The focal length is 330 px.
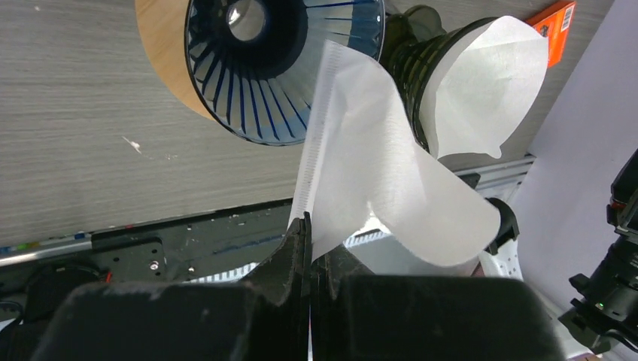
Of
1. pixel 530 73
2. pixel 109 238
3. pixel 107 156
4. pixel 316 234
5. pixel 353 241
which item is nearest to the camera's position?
pixel 316 234

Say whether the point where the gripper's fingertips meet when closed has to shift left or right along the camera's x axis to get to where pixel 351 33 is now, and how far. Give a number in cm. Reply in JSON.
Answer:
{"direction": "right", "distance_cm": 2.1}

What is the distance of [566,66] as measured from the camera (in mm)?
626

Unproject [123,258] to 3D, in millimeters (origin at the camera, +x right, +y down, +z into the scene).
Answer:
(-231, 91, 381)

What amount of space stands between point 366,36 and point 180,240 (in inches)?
13.72

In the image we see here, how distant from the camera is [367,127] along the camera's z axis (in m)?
0.131

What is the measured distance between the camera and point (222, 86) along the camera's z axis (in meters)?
0.155

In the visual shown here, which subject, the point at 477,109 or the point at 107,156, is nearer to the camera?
the point at 477,109

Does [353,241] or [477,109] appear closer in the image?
[477,109]

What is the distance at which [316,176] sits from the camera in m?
0.135

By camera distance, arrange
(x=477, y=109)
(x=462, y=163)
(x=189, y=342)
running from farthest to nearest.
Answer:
(x=462, y=163)
(x=477, y=109)
(x=189, y=342)

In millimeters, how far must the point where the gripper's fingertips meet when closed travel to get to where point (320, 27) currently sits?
111

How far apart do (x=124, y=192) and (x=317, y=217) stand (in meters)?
0.301

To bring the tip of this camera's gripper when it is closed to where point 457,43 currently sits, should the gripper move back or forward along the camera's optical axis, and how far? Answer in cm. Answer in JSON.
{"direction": "forward", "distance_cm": 6.2}

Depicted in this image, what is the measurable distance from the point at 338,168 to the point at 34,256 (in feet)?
1.222

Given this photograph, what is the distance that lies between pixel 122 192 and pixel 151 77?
0.429 feet

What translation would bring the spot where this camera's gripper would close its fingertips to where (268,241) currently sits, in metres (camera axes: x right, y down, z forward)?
(-0.072, 0.072, 0.340)

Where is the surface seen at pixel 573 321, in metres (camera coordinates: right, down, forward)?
(0.345, 0.190, 0.435)

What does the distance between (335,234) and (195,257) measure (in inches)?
14.86

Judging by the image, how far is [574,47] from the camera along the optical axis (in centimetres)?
60.1

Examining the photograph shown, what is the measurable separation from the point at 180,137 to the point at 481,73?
0.295 metres

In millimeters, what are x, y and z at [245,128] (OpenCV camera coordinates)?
(-35, -25, 157)

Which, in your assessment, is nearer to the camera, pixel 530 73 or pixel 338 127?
pixel 338 127

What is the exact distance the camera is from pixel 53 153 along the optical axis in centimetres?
29.3

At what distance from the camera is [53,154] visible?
0.293m

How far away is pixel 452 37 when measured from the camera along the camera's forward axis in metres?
0.221

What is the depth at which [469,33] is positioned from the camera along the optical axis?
0.688 feet
